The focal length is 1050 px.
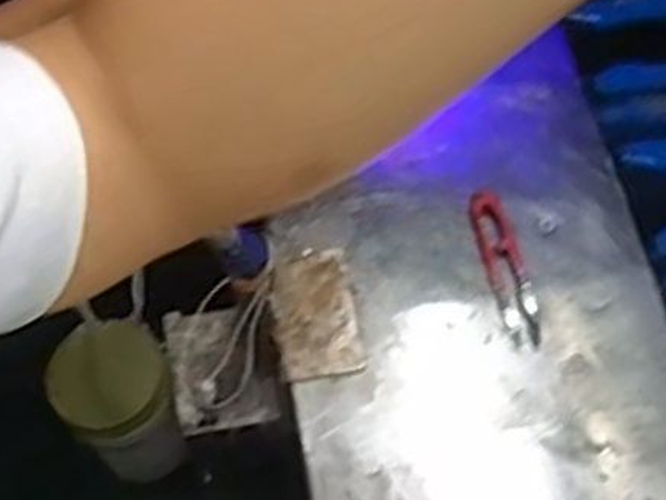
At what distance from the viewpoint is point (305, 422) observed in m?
0.612

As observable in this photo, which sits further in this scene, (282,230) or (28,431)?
(28,431)

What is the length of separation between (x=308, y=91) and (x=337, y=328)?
1.114 feet

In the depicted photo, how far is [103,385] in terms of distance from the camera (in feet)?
2.197

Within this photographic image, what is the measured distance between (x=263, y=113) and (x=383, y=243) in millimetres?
360

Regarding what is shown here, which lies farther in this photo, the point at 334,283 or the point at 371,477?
the point at 334,283

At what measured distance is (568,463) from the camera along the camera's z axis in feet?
1.958

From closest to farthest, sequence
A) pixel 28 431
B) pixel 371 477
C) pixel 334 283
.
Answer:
pixel 371 477
pixel 334 283
pixel 28 431

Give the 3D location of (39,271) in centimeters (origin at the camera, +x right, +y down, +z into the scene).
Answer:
(-8.5, 0.6, 30.7)

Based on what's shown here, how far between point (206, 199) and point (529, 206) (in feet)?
1.280

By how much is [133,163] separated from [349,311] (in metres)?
0.336

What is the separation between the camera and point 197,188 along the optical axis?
0.325 metres

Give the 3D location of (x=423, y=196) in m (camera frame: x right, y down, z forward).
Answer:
(0.059, -0.035, 0.684)

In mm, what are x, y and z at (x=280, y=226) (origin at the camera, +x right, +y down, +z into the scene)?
(-34, -15, 680)

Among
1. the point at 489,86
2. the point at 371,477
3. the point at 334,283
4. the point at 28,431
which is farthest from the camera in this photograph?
the point at 28,431

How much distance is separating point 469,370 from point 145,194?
342 millimetres

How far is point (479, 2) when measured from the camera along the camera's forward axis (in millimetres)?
298

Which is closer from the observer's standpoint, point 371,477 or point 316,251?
point 371,477

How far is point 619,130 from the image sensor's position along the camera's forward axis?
754 mm

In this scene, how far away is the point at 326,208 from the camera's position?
2.266 feet

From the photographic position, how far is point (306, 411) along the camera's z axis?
61.7cm

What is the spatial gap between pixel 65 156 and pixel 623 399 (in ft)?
1.365

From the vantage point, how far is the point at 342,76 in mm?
311
